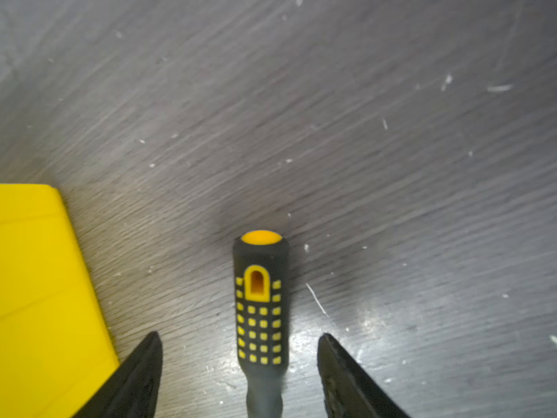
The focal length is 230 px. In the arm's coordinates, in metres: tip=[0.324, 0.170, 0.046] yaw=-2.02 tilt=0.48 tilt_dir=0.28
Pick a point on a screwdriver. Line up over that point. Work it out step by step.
Screwdriver: pixel (260, 310)
Where the gripper would land: (250, 327)
Gap right in the image ≈ 0.004 m
Gap up in the image ≈ 0.008 m
Image right, in the arm's axes = (cos(yaw), sin(yaw)) = (cos(-2.02), sin(-2.02)) = (-0.434, -0.901)
Image up, in the arm's axes = (-sin(yaw), cos(yaw)) = (0.901, -0.434)
Move = gap right × image right + gap up × image up = 0.004 × (-0.434, -0.901) + 0.008 × (0.901, -0.434) = (0.005, -0.007) m
New position = tip + move = (0.324, 0.170) + (0.005, -0.007) = (0.329, 0.163) m
Length of the move = √(0.005² + (-0.007)²) = 0.009 m
Lined up before the move (within 0.02 m)? 0.009 < 0.02, so yes
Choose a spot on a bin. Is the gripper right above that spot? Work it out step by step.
Bin: pixel (11, 253)
Where the gripper would land: (250, 327)
Gap right in the image ≈ -0.116 m
Gap up in the image ≈ 0.027 m
Image right, in the arm's axes = (cos(yaw), sin(yaw)) = (cos(-2.02), sin(-2.02)) = (-0.434, -0.901)
Image up, in the arm's axes = (-sin(yaw), cos(yaw)) = (0.901, -0.434)
Move = gap right × image right + gap up × image up = -0.116 × (-0.434, -0.901) + 0.027 × (0.901, -0.434) = (0.075, 0.093) m
New position = tip + move = (0.324, 0.170) + (0.075, 0.093) = (0.399, 0.263) m
Length of the move = √(0.075² + 0.093²) = 0.119 m
Lined up (within 0.02 m)? 0.119 ≥ 0.02, so no
